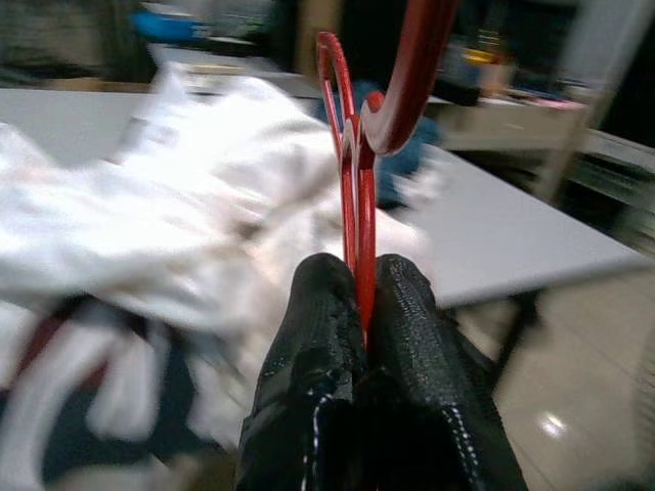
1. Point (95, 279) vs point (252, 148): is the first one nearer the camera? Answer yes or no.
Yes
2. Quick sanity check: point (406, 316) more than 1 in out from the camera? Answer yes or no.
Yes
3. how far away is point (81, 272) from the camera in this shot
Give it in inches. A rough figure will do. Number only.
8
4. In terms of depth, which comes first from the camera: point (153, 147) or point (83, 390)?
point (83, 390)
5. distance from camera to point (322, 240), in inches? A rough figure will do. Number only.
11
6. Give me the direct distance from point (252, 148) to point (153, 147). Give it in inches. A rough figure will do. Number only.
3
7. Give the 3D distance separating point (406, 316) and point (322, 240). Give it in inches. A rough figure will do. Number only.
8
